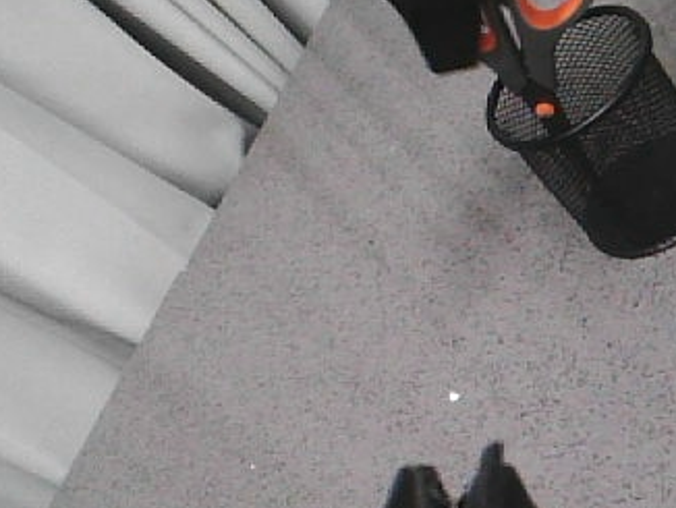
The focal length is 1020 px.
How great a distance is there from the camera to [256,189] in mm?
819

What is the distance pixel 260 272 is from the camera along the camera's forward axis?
739 mm

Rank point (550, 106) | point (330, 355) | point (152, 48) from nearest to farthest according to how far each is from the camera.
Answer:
point (550, 106) → point (330, 355) → point (152, 48)

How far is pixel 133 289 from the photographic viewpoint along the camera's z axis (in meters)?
0.797

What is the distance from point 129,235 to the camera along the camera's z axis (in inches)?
31.05

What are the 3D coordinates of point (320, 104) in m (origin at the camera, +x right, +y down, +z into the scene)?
(-0.014, -0.121, 0.835)

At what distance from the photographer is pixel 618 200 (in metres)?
0.476

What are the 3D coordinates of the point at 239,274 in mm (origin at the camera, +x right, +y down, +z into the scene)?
(-71, 15, 756)

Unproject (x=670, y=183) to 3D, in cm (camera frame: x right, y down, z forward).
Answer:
(15.7, -3.3, 46.9)

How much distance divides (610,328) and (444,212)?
176mm

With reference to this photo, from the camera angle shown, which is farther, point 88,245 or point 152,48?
point 152,48

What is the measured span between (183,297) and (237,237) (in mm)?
60

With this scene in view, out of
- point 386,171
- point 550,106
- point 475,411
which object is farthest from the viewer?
point 386,171

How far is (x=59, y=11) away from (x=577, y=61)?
1.494 ft

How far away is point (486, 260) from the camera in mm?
586

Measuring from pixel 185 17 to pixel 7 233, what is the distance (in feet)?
0.784

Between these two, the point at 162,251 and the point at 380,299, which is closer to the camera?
the point at 380,299

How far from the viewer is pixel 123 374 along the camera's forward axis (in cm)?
77.8

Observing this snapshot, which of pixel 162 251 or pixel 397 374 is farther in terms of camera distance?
pixel 162 251

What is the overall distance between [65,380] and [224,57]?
0.304 meters

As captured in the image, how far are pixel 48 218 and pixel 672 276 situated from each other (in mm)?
453

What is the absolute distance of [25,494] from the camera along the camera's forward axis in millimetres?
743

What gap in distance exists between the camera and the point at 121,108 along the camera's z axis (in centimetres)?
84.0
